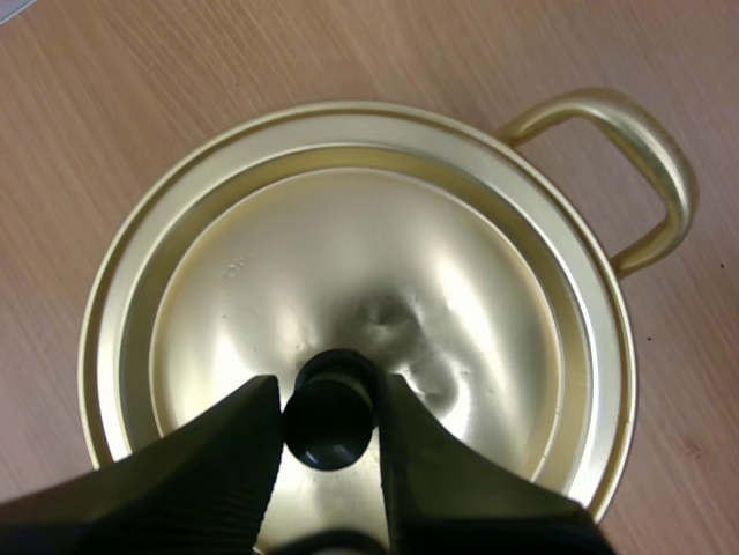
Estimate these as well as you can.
The z-distance from the camera to the black knob at x=329, y=414 is 11.3 centimetres.
The spot at pixel x=480, y=354 lies at roughly 14.4 centimetres from the camera.
The lid at x=345, y=253 and the black knob at x=329, y=414 sit about 5.2 centimetres from each other.
Between the spot at pixel x=401, y=401 and the lid at x=345, y=253, the greater distance from the camera belongs to the lid at x=345, y=253.
Looking at the spot at pixel x=129, y=433 and the spot at pixel x=237, y=24, the one further back is the spot at pixel x=237, y=24.
The spot at pixel x=61, y=194 has a depth from the camera of 21.1 centimetres.
